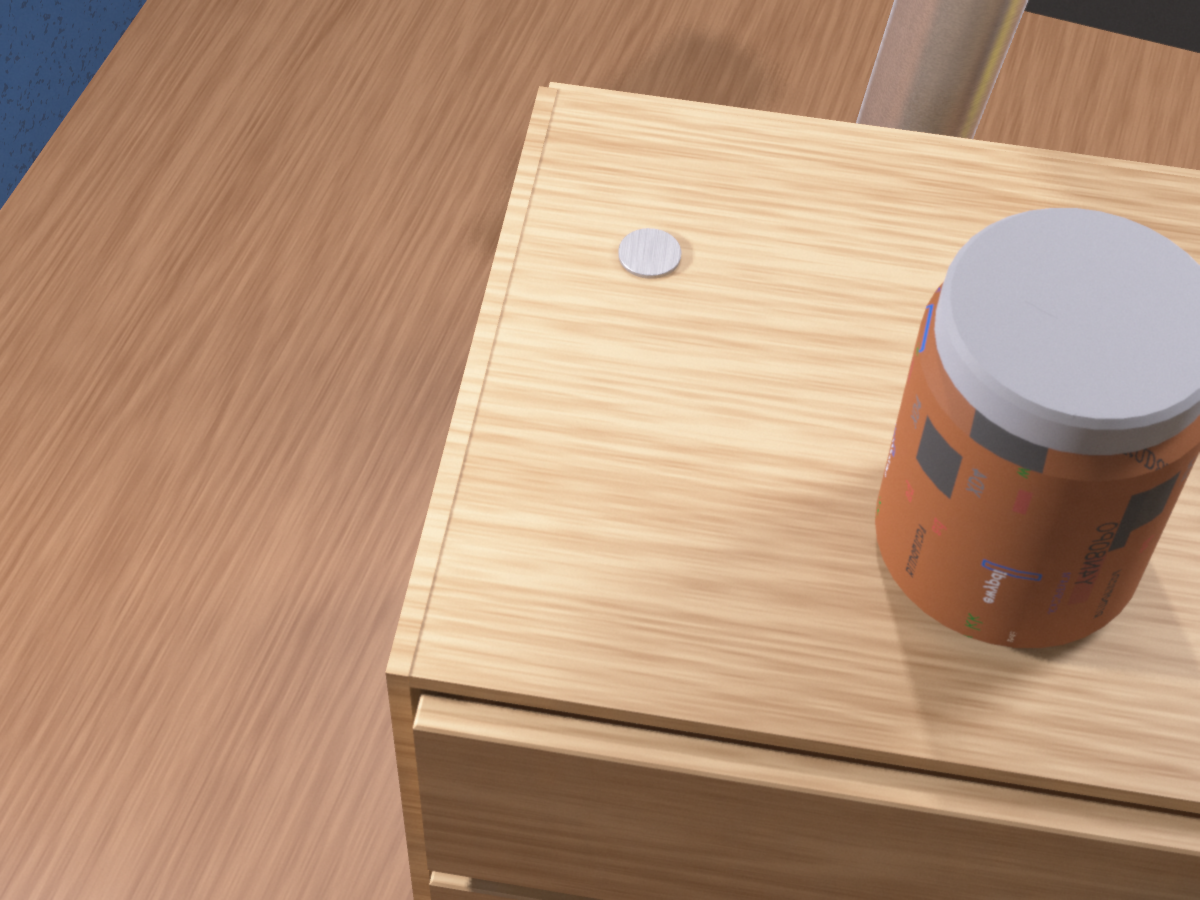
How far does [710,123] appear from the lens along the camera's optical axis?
0.722m

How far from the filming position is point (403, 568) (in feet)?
3.322

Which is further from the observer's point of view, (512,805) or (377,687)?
(377,687)

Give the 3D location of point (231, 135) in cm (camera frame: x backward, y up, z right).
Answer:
(-118.7, 18.7, -21.9)

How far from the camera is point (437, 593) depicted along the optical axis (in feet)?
1.979

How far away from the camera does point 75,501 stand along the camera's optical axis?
3.384 feet

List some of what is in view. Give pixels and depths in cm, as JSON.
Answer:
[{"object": "jar", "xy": [1044, 427], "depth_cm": 51.2}]

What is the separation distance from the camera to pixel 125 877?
0.912 m

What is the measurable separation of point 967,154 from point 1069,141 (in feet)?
1.687

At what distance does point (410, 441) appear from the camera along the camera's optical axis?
3.475ft

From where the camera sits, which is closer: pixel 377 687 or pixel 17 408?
pixel 377 687

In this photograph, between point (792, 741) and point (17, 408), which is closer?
point (792, 741)

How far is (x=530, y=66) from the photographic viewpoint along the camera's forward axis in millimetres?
1227

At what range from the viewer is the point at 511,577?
1.992 feet

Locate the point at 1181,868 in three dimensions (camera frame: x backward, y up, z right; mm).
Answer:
(-578, -121, 168)

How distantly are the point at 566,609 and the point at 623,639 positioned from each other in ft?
0.065

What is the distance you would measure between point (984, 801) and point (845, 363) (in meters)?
0.157

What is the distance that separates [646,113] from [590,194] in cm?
4.5
